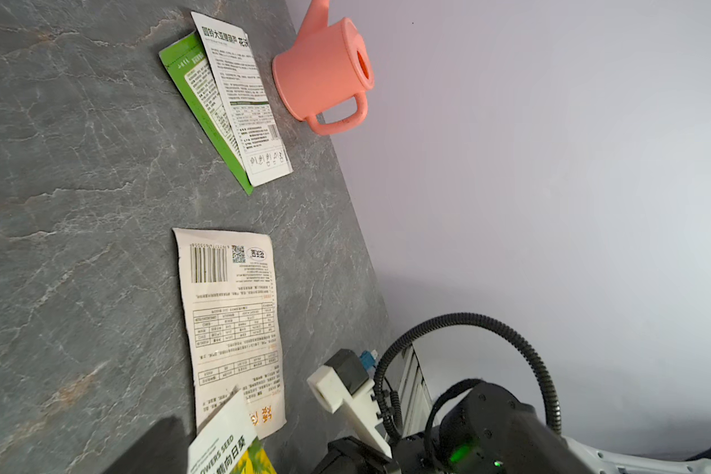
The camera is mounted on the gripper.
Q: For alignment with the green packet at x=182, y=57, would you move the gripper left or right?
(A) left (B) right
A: (A) left
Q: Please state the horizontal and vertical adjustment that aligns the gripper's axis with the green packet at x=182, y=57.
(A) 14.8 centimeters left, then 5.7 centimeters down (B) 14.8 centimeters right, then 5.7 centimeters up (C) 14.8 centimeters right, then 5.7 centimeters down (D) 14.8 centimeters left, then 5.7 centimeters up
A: (D) 14.8 centimeters left, then 5.7 centimeters up
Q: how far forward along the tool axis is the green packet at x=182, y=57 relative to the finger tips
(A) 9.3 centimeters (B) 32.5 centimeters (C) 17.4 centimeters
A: (B) 32.5 centimeters
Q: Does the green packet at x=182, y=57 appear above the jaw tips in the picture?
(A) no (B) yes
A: (B) yes
